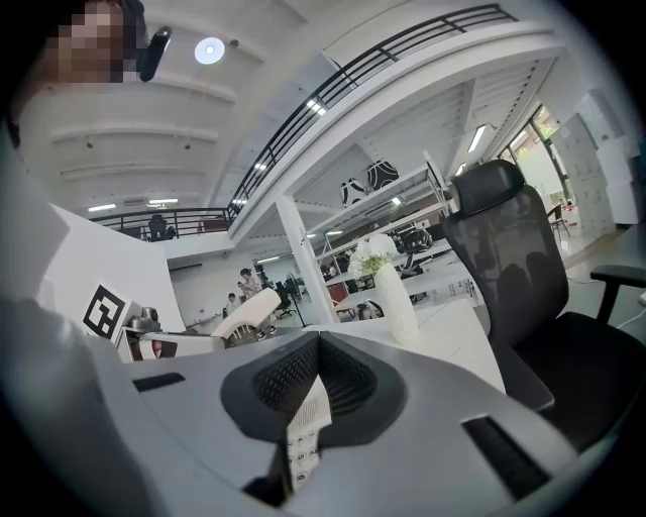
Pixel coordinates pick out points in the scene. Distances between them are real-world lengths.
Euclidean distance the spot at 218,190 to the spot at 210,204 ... 3.1ft.
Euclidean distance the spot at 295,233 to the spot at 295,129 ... 7.1ft.
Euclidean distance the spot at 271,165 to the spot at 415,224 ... 17.9ft.
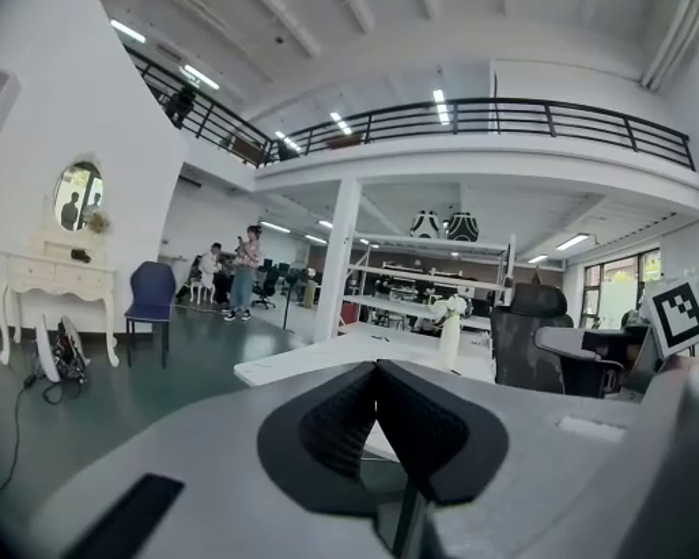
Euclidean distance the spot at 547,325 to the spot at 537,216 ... 10.6ft.
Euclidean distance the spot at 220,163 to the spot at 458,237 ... 13.9ft.
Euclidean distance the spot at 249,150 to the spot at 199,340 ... 12.9ft.
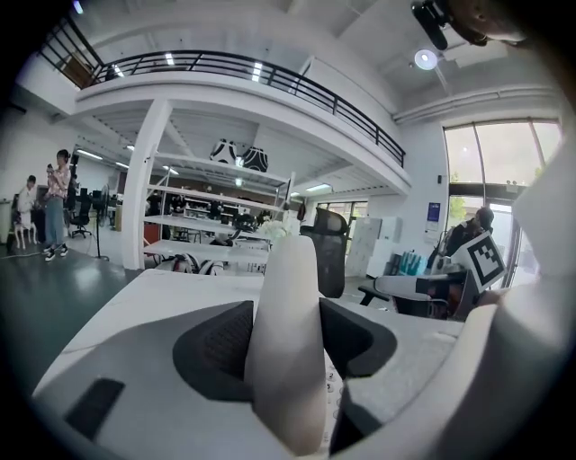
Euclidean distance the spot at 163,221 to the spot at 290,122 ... 7.3ft.
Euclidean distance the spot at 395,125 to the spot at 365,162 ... 6.6ft.
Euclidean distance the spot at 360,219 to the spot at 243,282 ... 12.7ft.
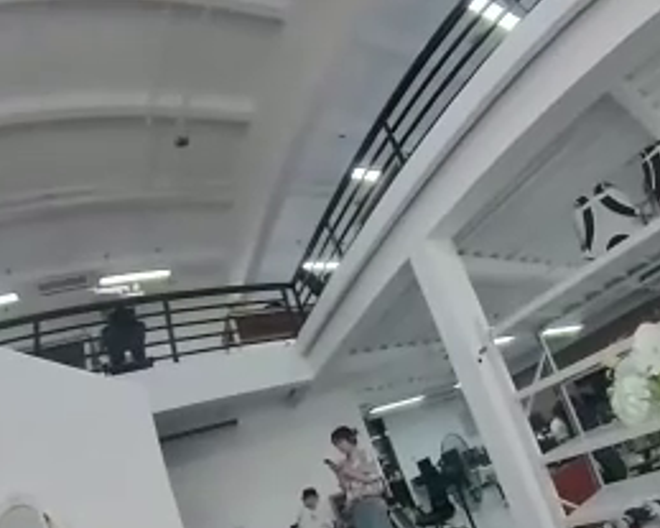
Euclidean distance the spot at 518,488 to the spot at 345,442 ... 5.6ft.
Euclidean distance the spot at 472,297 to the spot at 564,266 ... 8.4ft.
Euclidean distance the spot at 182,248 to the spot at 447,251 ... 21.2ft.
